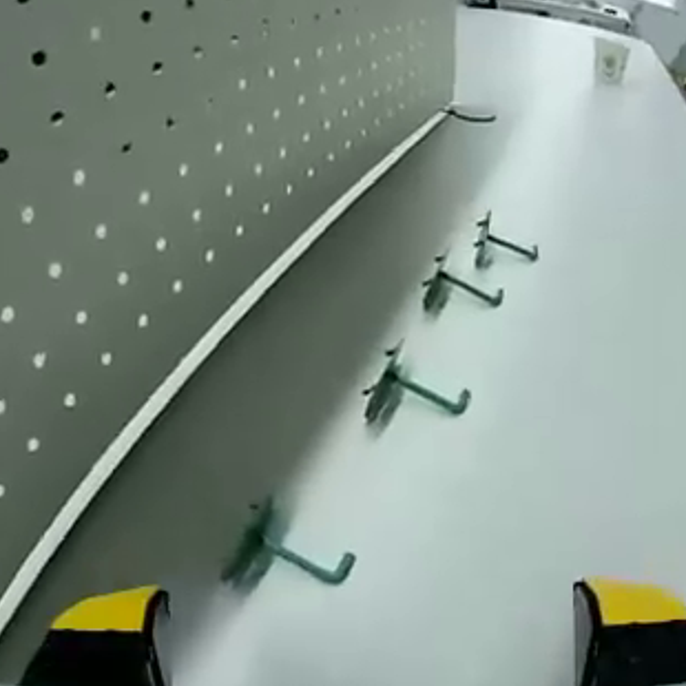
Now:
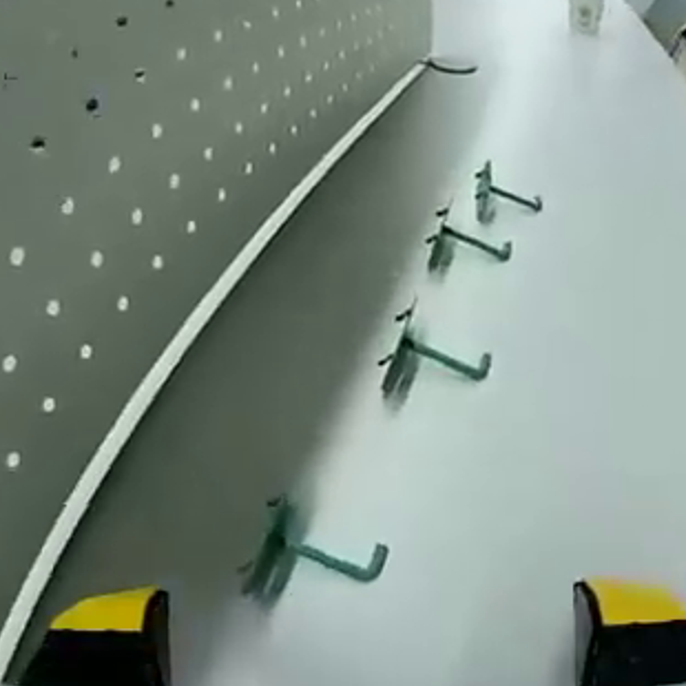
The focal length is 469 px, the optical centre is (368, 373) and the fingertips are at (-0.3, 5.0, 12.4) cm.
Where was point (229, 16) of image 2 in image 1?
[253, 64]
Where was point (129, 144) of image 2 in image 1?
[158, 179]
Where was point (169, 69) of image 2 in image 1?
[194, 113]
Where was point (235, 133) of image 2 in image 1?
[255, 174]
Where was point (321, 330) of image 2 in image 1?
[319, 360]
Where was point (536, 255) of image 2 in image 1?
[530, 301]
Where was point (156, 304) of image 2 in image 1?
[170, 324]
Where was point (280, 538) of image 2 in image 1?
[259, 537]
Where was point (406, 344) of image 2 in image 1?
[390, 377]
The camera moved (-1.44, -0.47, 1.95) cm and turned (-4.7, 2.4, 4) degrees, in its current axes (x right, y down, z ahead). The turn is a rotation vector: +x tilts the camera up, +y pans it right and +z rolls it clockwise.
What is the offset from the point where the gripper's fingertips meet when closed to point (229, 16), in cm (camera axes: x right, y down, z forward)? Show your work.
In image 1: (253, 64)
Lens distortion: too large to triangulate
Depth by eye ≈ 16.3 cm
Right of the camera ≈ -6.4 cm
Down from the camera ≈ -16.5 cm
From the fingertips = (right, down, depth) - fingertips = (-6.4, -16.5, 16.3) - (-0.3, 5.0, 12.4) = (-6.1, -21.5, 3.9) cm
Between the fingers? no
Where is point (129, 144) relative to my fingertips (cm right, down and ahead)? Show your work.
In image 1: (158, 179)
Lens distortion: too large to triangulate
Depth by eye ≈ 14.7 cm
Right of the camera ≈ -9.1 cm
Down from the camera ≈ -8.8 cm
From the fingertips = (right, down, depth) - fingertips = (-9.1, -8.8, 14.7) - (-0.3, 5.0, 12.4) = (-8.8, -13.8, 2.3) cm
Between the fingers? no
